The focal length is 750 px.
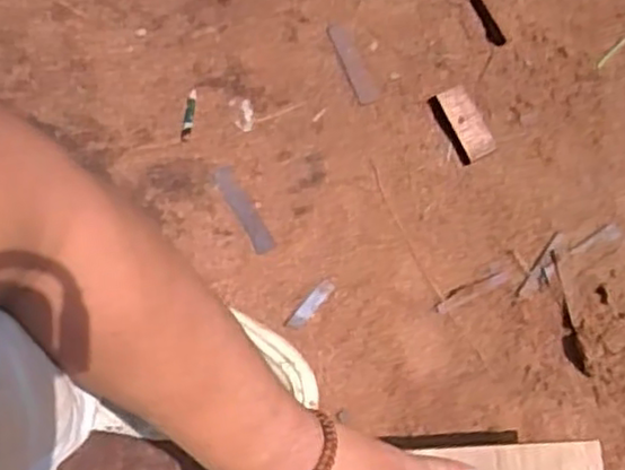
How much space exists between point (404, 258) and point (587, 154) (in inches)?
7.36

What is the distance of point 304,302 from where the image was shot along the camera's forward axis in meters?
0.624

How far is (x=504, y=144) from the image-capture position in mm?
671

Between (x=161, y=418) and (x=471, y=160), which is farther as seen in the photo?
(x=471, y=160)

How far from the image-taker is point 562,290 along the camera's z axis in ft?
2.068

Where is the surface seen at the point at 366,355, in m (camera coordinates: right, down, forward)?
(0.044, 0.098, 0.617)

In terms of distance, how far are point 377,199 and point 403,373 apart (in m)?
0.148

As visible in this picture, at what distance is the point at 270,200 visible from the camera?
2.113ft

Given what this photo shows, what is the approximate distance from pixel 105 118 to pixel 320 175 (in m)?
0.196

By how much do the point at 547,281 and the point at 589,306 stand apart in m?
0.037

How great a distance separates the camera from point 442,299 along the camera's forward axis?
631mm

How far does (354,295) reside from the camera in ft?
2.062

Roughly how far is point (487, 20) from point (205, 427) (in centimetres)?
48.0

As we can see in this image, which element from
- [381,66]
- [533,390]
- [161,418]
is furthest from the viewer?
[381,66]

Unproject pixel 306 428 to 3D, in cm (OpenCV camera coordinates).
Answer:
(-0.4, 10.9, 42.3)

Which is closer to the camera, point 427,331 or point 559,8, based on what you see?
point 427,331

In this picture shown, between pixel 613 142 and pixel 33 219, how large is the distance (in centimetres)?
56.0

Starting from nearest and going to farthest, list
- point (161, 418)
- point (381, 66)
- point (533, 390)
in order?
point (161, 418)
point (533, 390)
point (381, 66)

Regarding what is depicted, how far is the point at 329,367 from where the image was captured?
611 mm

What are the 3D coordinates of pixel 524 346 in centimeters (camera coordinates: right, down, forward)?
(17.3, 9.1, 62.5)

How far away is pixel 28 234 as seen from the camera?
0.833 ft

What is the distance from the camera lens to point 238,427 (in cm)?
38.1
